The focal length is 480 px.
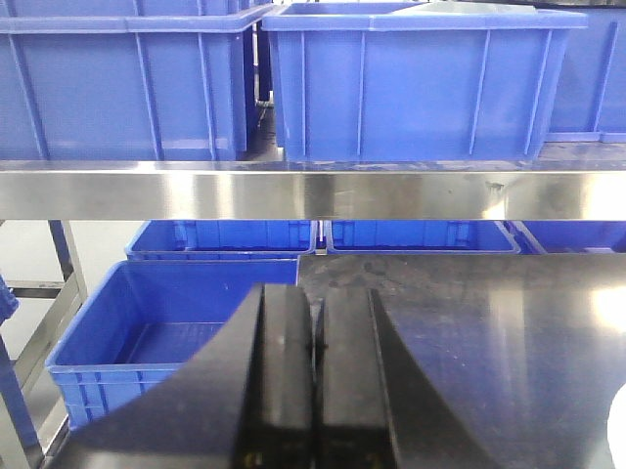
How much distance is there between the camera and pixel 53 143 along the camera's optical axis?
58.3 cm

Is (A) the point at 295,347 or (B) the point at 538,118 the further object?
(B) the point at 538,118

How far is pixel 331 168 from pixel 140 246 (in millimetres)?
755

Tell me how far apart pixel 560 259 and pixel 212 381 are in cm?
57.6

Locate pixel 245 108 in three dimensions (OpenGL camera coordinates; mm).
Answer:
(-69, 126, -589)

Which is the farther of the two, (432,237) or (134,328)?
(432,237)

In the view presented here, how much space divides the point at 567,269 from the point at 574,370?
0.166 m

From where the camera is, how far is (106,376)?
77.6cm

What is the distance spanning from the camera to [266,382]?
0.085m

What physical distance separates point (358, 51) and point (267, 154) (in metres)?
0.166

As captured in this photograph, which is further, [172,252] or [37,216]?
[172,252]

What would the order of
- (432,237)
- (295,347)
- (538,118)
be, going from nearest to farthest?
(295,347) < (538,118) < (432,237)

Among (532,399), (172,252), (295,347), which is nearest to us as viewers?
(295,347)

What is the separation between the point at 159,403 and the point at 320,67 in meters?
0.522

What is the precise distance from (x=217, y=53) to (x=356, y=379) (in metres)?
0.504

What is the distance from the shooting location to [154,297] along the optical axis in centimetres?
112.6

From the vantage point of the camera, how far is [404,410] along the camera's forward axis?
7.4 centimetres

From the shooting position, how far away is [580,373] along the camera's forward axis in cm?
40.0

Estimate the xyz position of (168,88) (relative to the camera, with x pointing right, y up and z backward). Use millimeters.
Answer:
(-151, 141, -552)

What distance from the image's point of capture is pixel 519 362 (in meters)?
0.414

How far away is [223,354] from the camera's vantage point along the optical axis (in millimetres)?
86

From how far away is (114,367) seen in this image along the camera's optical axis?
77.7cm

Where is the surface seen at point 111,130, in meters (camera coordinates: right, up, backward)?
(-0.224, 0.097, -0.575)
